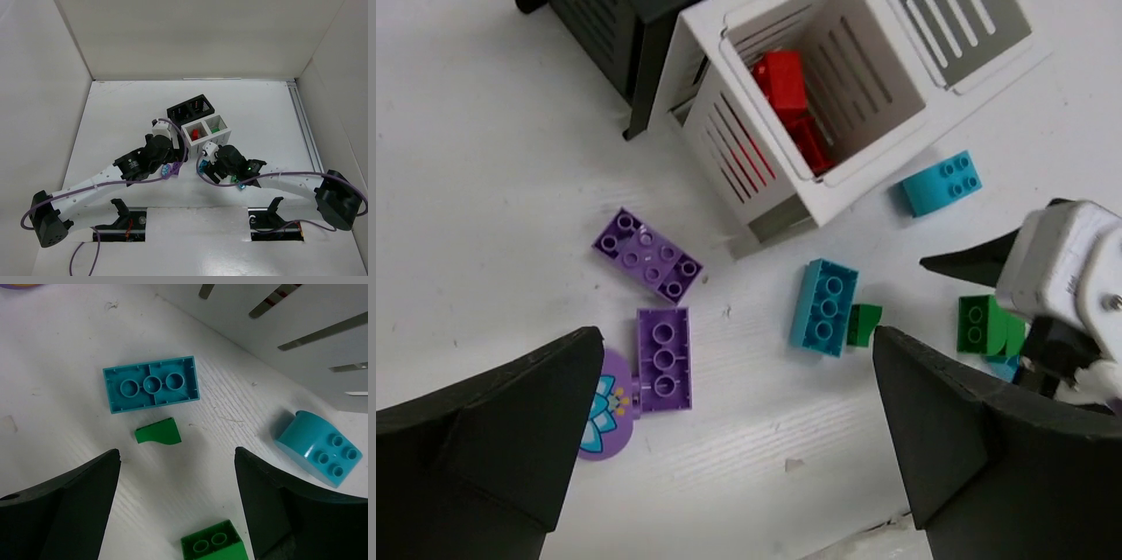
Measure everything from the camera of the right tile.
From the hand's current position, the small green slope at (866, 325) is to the right.
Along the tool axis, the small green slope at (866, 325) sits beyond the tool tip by 10.6 cm.
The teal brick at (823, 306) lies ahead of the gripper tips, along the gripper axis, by 11.4 cm.
